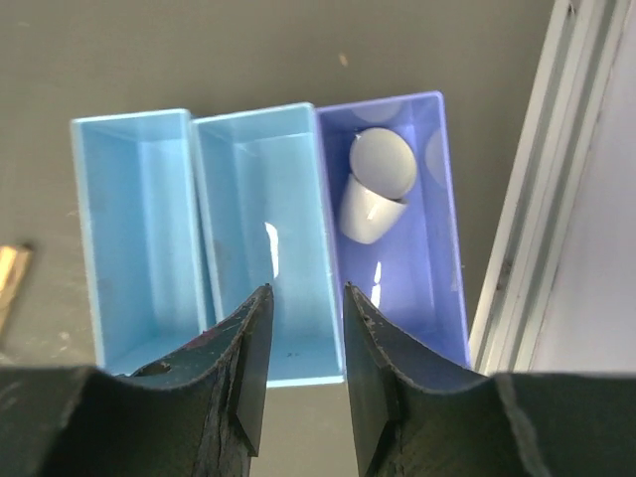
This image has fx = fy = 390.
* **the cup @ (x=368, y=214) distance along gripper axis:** 98 millimetres
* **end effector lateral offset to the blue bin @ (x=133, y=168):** 137 millimetres to the left
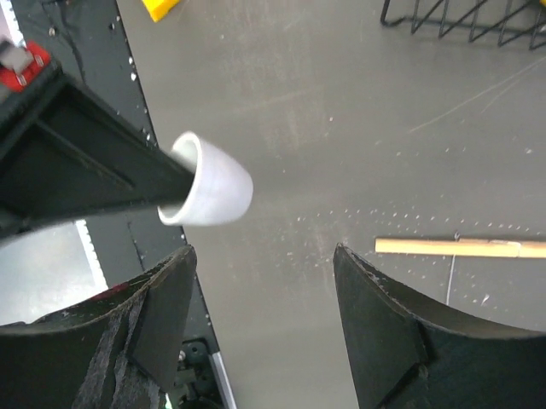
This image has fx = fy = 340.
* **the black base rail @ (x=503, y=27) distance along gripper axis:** 242 millimetres
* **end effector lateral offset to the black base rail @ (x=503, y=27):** 218 millimetres to the right
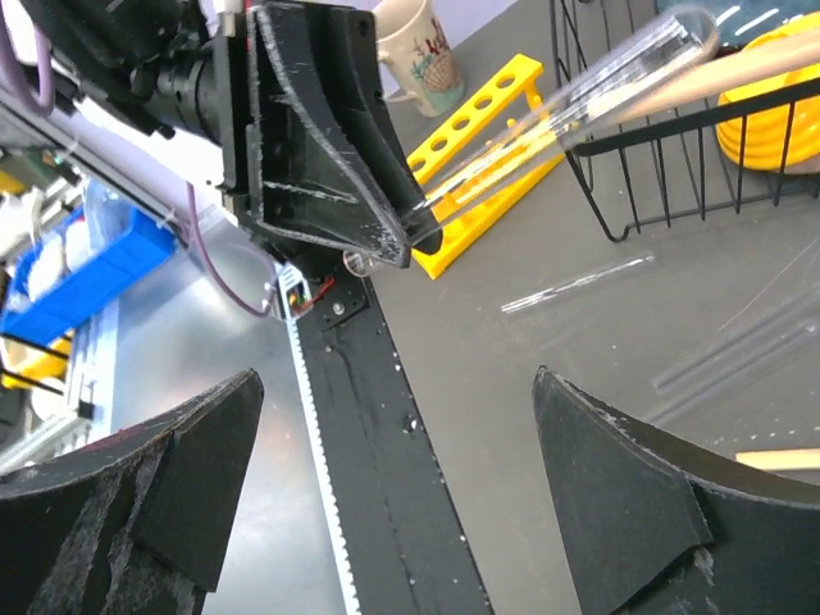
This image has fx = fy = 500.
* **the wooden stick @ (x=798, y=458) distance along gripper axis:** 58 millimetres
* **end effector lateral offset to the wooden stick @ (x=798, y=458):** 265 millimetres to the right
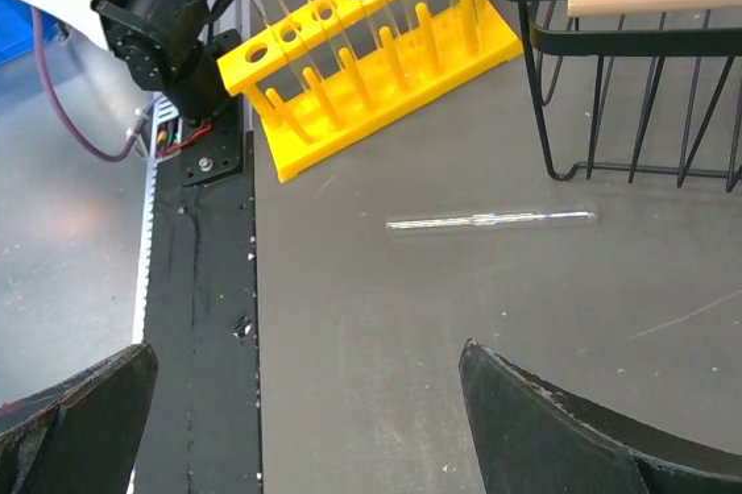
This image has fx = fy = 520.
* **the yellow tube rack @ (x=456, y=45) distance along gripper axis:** 361 millimetres
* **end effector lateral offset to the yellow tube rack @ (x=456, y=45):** 122 millimetres to the right
